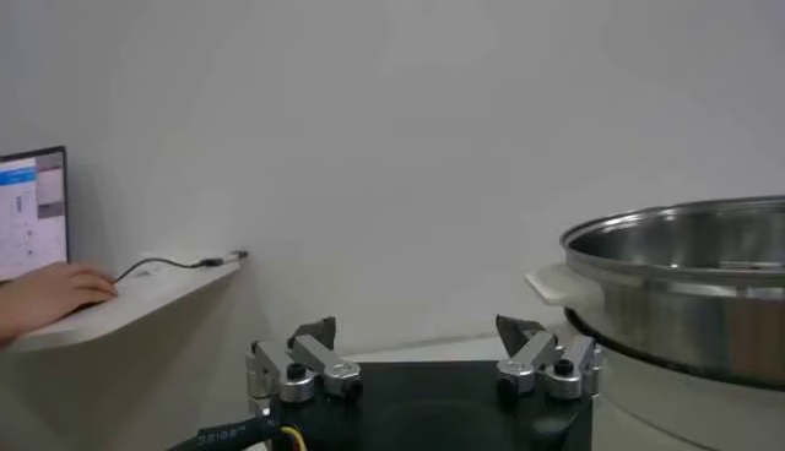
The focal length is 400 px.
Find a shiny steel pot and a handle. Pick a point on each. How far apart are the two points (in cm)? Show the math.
Shiny steel pot: at (666, 283), depth: about 26.0 cm
Handle: at (559, 286), depth: about 33.6 cm
Gap in the image plane: about 4.1 cm
Depth gap = 33.6 - 26.0 = 7.6 cm
Straight-line distance = sqrt(gap in the image plane^2 + depth gap^2) = sqrt(4.1^2 + 7.6^2) = 8.6 cm
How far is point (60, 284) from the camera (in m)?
0.462
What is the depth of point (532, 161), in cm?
67.9
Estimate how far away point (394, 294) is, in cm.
73.1
